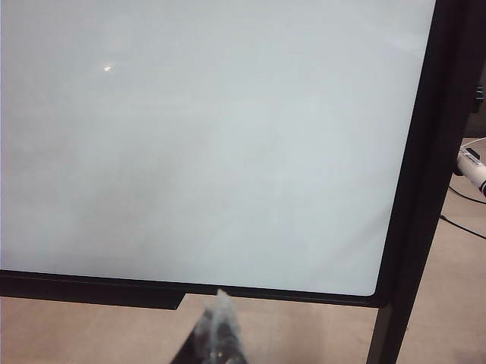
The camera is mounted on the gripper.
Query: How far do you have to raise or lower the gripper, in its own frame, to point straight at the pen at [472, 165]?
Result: down 4.4 centimetres
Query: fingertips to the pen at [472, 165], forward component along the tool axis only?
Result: 16.8 centimetres
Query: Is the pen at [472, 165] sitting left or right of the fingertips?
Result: right
